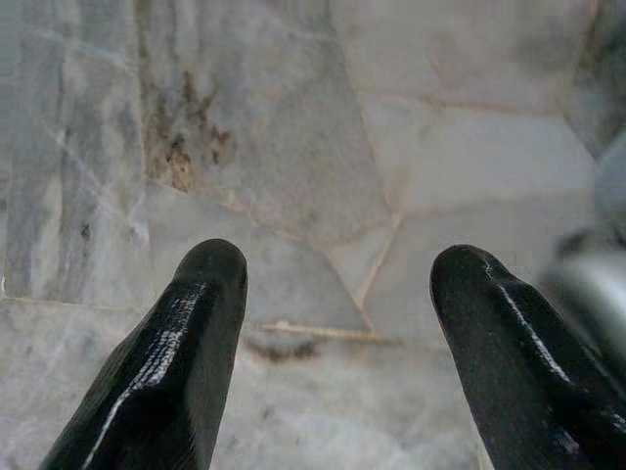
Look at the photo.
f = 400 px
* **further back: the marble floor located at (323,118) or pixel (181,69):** pixel (181,69)
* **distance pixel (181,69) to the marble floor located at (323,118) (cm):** 27.9
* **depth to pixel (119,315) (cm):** 55.2
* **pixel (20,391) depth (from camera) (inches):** 23.6
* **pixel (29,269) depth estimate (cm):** 65.9
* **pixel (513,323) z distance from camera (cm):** 6.7
